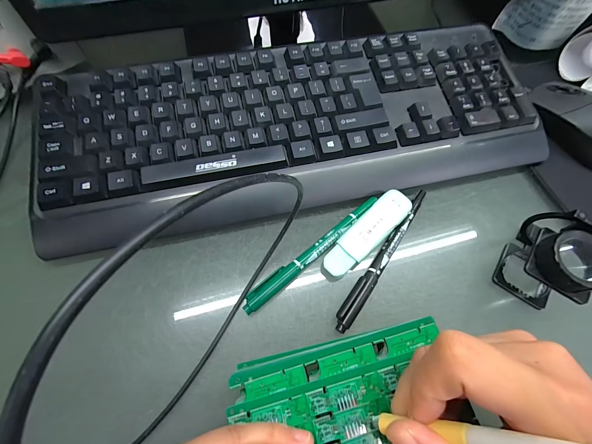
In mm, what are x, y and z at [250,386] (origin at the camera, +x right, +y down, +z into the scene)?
(-26, 92, 158)

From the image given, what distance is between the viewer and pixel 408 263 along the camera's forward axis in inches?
8.89

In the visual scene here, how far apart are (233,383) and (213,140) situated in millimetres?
174

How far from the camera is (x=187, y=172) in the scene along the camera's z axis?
0.21 metres

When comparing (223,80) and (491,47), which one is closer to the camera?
(223,80)

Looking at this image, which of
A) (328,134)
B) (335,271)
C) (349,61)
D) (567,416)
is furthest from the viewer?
(349,61)

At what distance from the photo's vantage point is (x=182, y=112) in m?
0.23

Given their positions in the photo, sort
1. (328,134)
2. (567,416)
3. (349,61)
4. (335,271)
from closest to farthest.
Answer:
1. (567,416)
2. (335,271)
3. (328,134)
4. (349,61)

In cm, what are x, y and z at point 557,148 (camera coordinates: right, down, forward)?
(25.6, -7.2, 27.4)

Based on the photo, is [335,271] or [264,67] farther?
[264,67]

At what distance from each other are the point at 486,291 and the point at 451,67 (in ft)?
0.68

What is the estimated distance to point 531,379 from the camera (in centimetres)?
10.0

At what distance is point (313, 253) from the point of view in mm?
216

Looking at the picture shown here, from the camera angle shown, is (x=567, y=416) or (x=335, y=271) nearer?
(x=567, y=416)

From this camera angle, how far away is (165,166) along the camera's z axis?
217 millimetres

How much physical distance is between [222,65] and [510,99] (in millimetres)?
268

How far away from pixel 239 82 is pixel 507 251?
26.8 cm

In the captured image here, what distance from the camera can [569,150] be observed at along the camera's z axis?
0.27 meters

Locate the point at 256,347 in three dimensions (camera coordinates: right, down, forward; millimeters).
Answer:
(-28, 88, 197)

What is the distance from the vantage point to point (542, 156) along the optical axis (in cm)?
26.8

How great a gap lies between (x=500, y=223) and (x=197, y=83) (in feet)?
0.95

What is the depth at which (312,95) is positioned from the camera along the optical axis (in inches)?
9.69

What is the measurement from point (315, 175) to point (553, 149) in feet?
0.79
